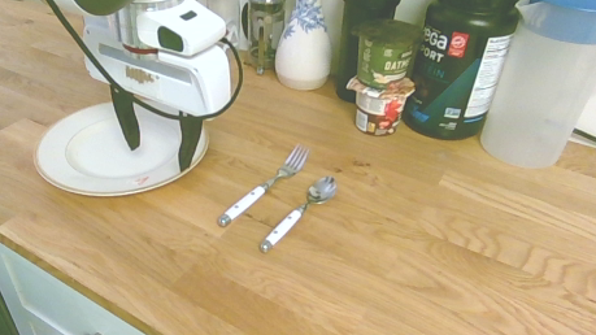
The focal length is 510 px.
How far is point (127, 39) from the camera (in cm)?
53.6
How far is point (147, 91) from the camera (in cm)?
59.8
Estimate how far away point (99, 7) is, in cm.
43.3
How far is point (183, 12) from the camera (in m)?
0.53
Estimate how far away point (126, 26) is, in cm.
52.6
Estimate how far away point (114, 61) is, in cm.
60.3
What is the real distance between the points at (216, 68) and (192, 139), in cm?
11.4
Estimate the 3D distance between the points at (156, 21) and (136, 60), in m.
0.08
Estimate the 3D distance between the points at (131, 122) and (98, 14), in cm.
23.1
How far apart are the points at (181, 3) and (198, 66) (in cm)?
7.2
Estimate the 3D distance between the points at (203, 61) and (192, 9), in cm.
6.2
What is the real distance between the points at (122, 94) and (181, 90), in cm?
10.8
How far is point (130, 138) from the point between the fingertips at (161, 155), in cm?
4.7
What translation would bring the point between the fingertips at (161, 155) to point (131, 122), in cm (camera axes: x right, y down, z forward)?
-3.7, -4.2, -1.2
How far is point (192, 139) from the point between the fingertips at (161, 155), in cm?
7.1
